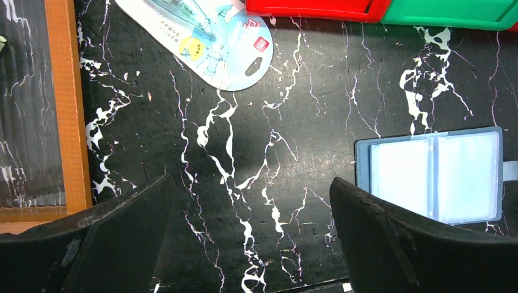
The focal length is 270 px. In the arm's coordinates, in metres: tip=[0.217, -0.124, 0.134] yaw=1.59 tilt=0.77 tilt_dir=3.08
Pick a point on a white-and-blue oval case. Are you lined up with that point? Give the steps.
White-and-blue oval case: pixel (214, 43)
Spot straight below the gripper: (243, 153)
Offset right in the image: about -0.027 m
Offset up in the image: about 0.106 m
Image right, in the arm's axes = (cos(yaw), sin(yaw)) = (cos(1.59), sin(1.59)) = (-0.019, 1.000)
Image up, in the arm's axes = (-sin(yaw), cos(yaw)) = (-1.000, -0.019)
Move = offset right * image right + offset up * image up = -0.027 * (-0.019, 1.000) + 0.106 * (-1.000, -0.019) = (-0.105, -0.029) m
New position = tip + move = (0.217, -0.124) + (-0.105, -0.029) = (0.112, -0.153) m
Length of the move = sqrt((-0.105)^2 + (-0.029)^2) = 0.109 m
Lined up (within 0.02 m)? 0.109 >= 0.02, so no
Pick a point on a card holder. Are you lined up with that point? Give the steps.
Card holder: pixel (437, 174)
Spot straight below the gripper: (243, 153)
Offset right in the image: about 0.207 m
Offset up in the image: about -0.024 m
Image right, in the arm's axes = (cos(yaw), sin(yaw)) = (cos(1.59), sin(1.59)) = (-0.019, 1.000)
Image up, in the arm's axes = (-sin(yaw), cos(yaw)) = (-1.000, -0.019)
Move = offset right * image right + offset up * image up = 0.207 * (-0.019, 1.000) + (-0.024) * (-1.000, -0.019) = (0.020, 0.207) m
New position = tip + move = (0.217, -0.124) + (0.020, 0.207) = (0.237, 0.083) m
Length of the move = sqrt(0.020^2 + 0.207^2) = 0.208 m
Lined up (within 0.02 m)? 0.208 >= 0.02, so no
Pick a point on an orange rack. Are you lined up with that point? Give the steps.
Orange rack: pixel (61, 104)
Spot straight below the gripper: (243, 153)
Offset right in the image: about -0.159 m
Offset up in the image: about 0.047 m
Image right, in the arm's axes = (cos(yaw), sin(yaw)) = (cos(1.59), sin(1.59)) = (-0.019, 1.000)
Image up, in the arm's axes = (-sin(yaw), cos(yaw)) = (-1.000, -0.019)
Move = offset right * image right + offset up * image up = -0.159 * (-0.019, 1.000) + 0.047 * (-1.000, -0.019) = (-0.044, -0.160) m
New position = tip + move = (0.217, -0.124) + (-0.044, -0.160) = (0.173, -0.284) m
Length of the move = sqrt((-0.044)^2 + (-0.160)^2) = 0.166 m
Lined up (within 0.02 m)? 0.166 >= 0.02, so no
